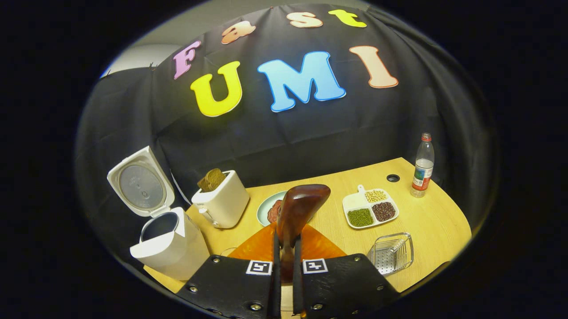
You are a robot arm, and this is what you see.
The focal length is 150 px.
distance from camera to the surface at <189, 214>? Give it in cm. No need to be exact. 58
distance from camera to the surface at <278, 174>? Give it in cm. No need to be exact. 72
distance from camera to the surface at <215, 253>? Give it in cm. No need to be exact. 32
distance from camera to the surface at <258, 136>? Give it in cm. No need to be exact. 66
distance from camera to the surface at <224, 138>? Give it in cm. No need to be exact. 69
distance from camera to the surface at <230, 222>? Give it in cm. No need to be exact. 43
